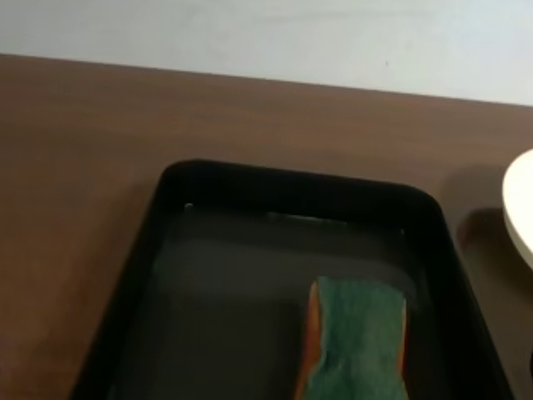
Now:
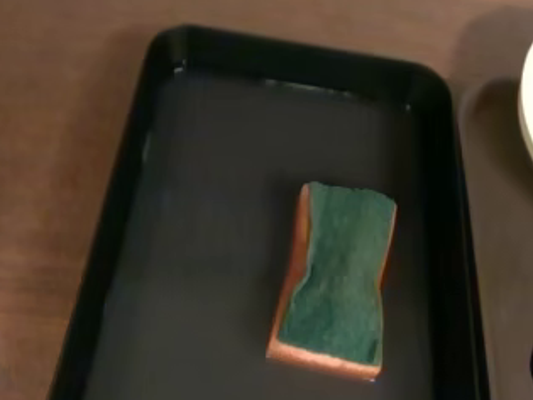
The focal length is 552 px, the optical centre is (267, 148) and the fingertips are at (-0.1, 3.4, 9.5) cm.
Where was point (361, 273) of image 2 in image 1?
[379, 353]
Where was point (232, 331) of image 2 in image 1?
out of view
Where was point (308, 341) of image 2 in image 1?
out of view
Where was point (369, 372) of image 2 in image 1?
out of view
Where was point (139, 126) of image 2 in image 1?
[149, 242]
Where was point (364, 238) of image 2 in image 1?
[377, 323]
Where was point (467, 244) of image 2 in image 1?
[485, 332]
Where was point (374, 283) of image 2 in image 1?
[394, 366]
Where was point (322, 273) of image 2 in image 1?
[338, 356]
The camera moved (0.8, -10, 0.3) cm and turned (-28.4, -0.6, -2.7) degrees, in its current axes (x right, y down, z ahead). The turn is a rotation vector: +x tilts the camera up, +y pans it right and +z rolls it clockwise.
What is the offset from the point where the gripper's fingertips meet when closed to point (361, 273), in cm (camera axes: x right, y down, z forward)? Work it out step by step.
Same point in image 1: (379, 353)
Lens distortion: small
Corrected for the turn = (379, 353) rotated by (28.4, 0.6, 2.7) degrees = (376, 75)
Shift in y = 75 - 273 = -198 px
Pixels from centre = 75 - 148 = -73 px
Depth = (focal length × move down - pixels from centre × move ahead) / shift = (552 × (-10) - (-73) × 0.3) / (-198) = (-5520 - (-21.9)) / (-198) = -5498.1 / (-198) = 27.8 cm
Right of the camera = (x - centre x) × depth / focal length = (361 - 267) × 27.8 / 552 = 4.7 cm
Down from the camera = (y - centre y) × depth / focal length = (273 - 148) × 27.8 / 552 = 6.3 cm
From the fingertips = (right, down, depth) - fingertips = (4.7, 6.3, 27.8) - (-0.1, 3.4, 9.5) = (4.8, 2.9, 18.3) cm
Would the fingertips close on that exact spot? no
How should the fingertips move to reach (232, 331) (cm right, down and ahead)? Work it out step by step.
Same point in image 1: out of view, so can't triangulate
Depth ≈ 28.5 cm
Right of the camera = (x - centre x) × depth / focal length = (232 - 267) × 28.5 / 552 = -1.8 cm
Down from the camera = (y - centre y) × depth / focal length = (331 - 148) × 28.5 / 552 = 9.4 cm
From the fingertips = (right, down, depth) - fingertips = (-1.8, 9.4, 28.5) - (-0.1, 3.4, 9.5) = (-1.7, 6.0, 19.0) cm
Would the fingertips close on that exact spot? no
